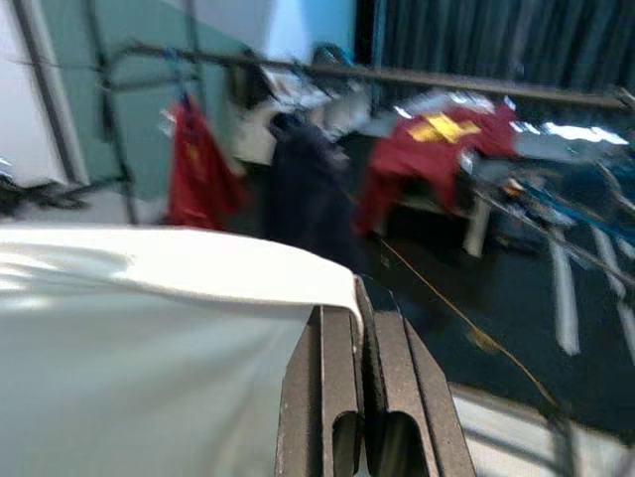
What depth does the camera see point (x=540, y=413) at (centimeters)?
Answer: I'd estimate 107.9 centimeters.
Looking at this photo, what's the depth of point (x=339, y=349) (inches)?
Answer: 3.1 inches.
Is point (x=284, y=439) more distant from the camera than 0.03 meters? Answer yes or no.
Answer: Yes.
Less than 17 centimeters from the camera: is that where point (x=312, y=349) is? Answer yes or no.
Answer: Yes.
